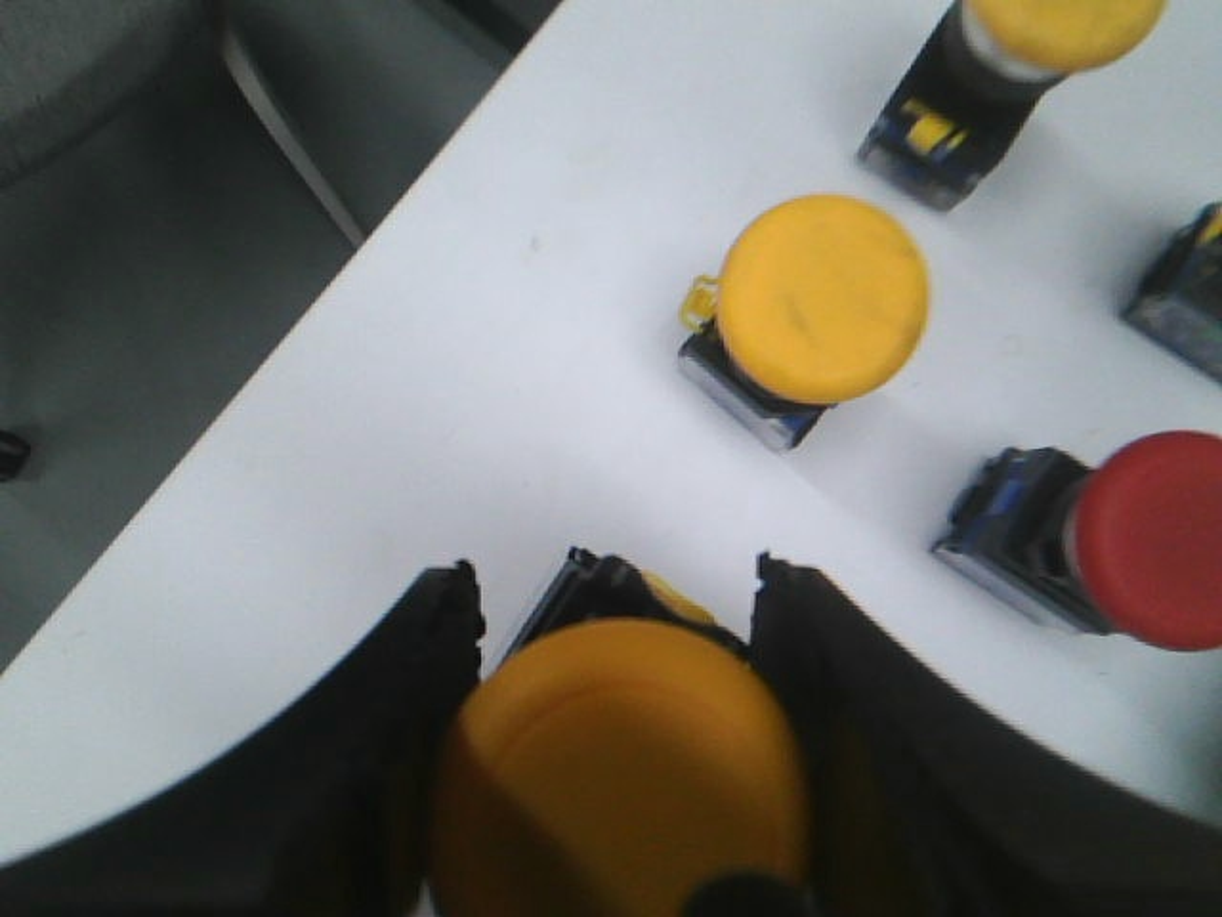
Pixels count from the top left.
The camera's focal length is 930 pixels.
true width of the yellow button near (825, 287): 3.7 centimeters
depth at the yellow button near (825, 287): 16.9 centimeters
